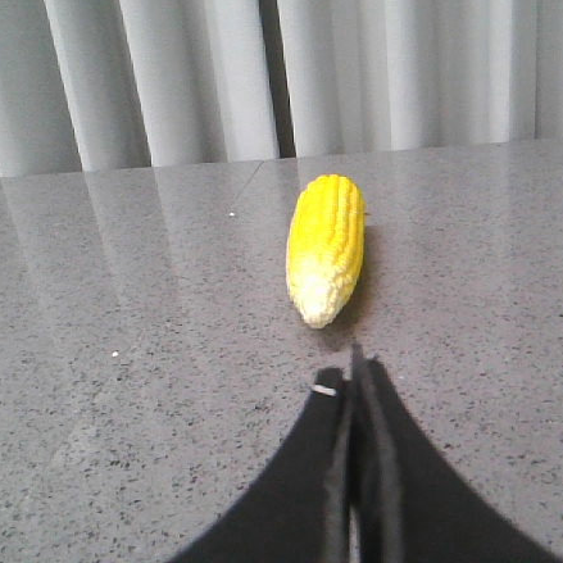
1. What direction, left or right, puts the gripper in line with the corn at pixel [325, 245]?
Left
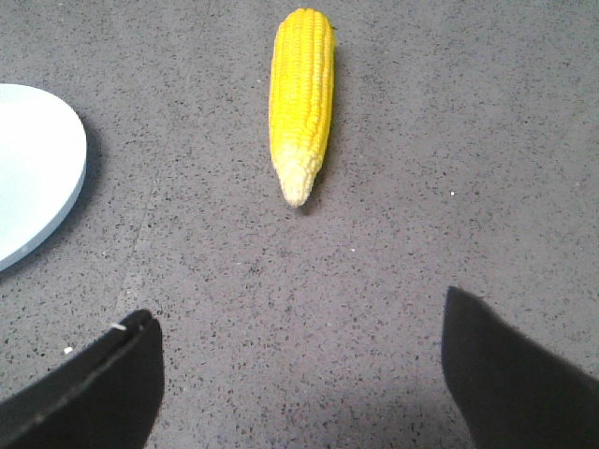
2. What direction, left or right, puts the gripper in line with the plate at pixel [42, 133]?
Left
